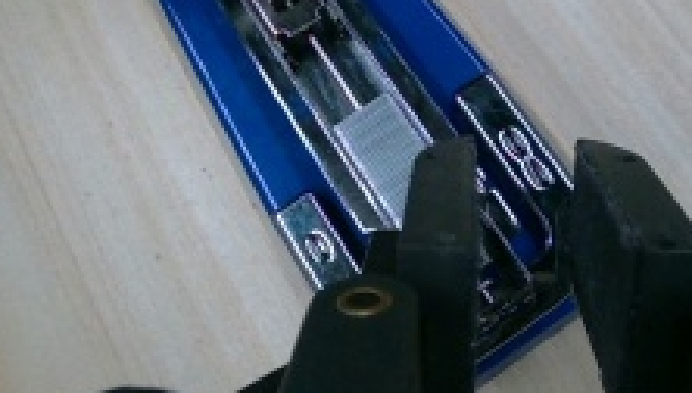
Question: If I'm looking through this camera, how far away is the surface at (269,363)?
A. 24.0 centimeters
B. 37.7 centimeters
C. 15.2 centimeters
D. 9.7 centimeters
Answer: C

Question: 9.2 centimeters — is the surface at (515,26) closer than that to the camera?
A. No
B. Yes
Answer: A

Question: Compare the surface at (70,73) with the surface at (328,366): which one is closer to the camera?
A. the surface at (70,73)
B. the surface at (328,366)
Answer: B

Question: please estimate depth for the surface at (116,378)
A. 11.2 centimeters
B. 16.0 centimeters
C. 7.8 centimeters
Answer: B

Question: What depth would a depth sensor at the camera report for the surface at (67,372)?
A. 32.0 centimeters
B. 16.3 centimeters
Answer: B

